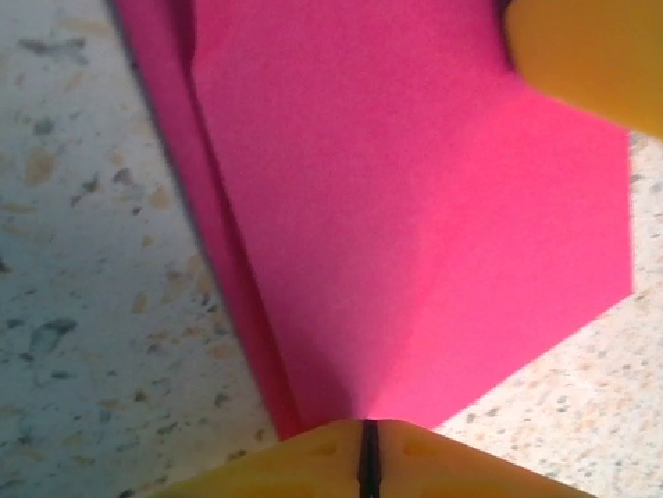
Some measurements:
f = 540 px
checking depth order, point x=460, y=233 or point x=182, y=142 nearer the camera?
Point x=182, y=142
How far from point x=60, y=342 is point x=54, y=145?
2.6 cm
From this vantage point, how far off is point x=238, y=372?
8.7 cm
Between point x=54, y=145 and point x=524, y=157, which is further from where the shot was taken?
Point x=524, y=157
Tell me the distance from the camera to point x=60, y=342.
7.3 cm
Estimate how far from the lens point x=446, y=463 is.
7.1 cm
